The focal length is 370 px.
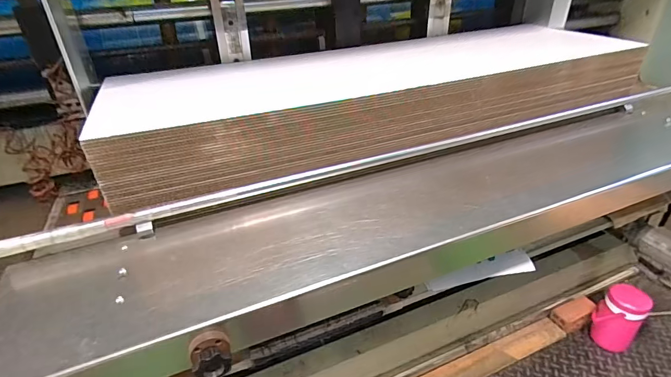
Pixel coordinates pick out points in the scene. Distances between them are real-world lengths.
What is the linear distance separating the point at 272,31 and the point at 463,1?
1045 millimetres

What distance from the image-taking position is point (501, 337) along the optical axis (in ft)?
4.504

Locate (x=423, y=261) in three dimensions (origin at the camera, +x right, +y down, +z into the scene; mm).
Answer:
(236, 194, 1000)

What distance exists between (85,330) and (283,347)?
35.9cm

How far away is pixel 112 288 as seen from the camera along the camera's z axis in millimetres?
688

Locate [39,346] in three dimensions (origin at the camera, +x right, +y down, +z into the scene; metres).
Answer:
(-0.458, 0.245, 0.579)

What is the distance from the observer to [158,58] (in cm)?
164.1

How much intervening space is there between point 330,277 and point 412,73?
0.798m

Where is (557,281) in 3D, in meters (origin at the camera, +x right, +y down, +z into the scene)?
(0.913, 0.383, 1.542)

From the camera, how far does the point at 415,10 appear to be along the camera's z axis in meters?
1.560

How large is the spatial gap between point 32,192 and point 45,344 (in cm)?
77.0

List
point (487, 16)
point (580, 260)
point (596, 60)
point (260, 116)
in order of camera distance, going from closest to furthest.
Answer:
point (260, 116) < point (596, 60) < point (580, 260) < point (487, 16)

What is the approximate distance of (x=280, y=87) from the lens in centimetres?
113.5

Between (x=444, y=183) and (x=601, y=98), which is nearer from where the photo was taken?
(x=444, y=183)

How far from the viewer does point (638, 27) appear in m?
2.082

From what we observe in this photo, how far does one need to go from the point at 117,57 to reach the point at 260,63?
0.721 metres

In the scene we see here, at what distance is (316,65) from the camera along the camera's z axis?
124.3 centimetres

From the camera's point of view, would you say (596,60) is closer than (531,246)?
No

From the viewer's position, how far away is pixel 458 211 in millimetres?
874

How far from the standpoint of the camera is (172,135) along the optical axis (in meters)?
0.788

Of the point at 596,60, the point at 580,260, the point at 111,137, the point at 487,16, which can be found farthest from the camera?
the point at 487,16

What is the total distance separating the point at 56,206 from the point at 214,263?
29.12 inches

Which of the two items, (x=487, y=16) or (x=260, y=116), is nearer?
(x=260, y=116)
